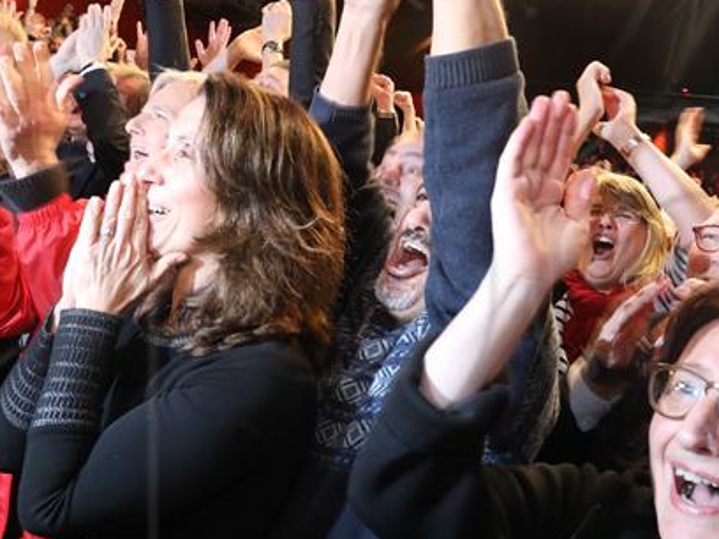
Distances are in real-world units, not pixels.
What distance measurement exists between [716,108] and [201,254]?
1344mm

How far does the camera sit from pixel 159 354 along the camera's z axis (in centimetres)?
103

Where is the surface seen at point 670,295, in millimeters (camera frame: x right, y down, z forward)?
(486, 37, 1208)

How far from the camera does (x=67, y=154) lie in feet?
6.84

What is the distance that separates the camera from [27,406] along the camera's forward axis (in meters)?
1.02

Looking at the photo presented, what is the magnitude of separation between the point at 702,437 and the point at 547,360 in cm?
20

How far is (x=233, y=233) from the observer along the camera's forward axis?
42.3 inches

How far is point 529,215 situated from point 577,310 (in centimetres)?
106

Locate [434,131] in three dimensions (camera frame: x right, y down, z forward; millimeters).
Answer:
(84, -158, 839)

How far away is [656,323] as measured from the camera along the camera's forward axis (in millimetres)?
1188

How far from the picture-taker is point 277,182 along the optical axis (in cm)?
111

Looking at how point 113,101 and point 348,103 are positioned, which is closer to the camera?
point 348,103

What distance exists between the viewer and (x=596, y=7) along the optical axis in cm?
509

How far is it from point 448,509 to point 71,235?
2.51 ft

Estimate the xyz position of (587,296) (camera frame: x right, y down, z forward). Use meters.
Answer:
(0.51, 0.06, 1.73)

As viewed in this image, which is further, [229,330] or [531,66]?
[531,66]

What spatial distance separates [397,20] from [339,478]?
772 cm

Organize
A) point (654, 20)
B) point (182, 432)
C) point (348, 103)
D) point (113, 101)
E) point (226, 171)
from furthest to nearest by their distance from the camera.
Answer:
point (654, 20) > point (113, 101) > point (348, 103) > point (226, 171) > point (182, 432)

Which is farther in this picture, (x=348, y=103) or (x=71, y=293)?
(x=348, y=103)

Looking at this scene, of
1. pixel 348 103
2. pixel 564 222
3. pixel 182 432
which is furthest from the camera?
pixel 348 103

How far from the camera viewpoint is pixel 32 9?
2613mm

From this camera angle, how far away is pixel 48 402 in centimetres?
91

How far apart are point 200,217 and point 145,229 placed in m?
0.10
